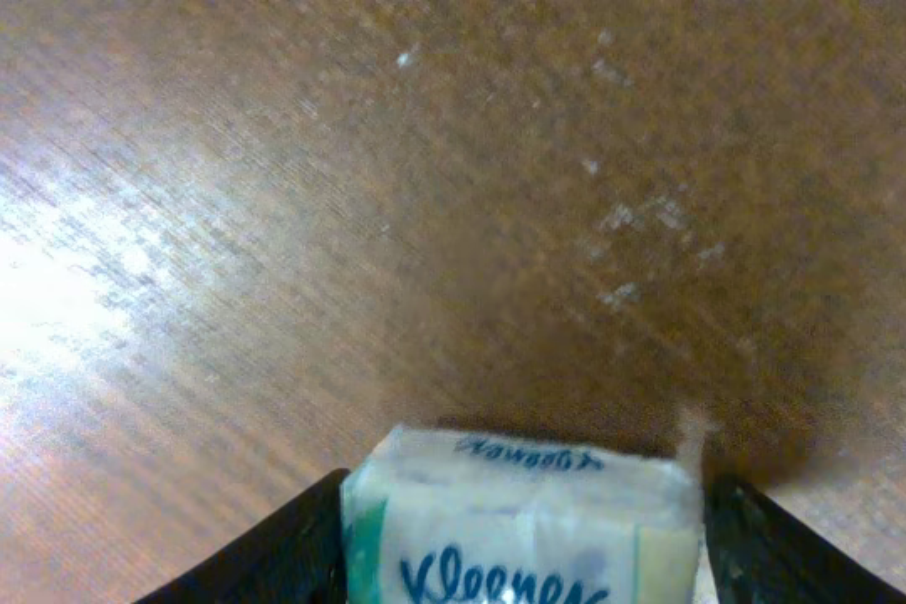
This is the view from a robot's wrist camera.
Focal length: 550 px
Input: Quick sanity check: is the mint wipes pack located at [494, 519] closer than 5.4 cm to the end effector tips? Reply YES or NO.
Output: YES
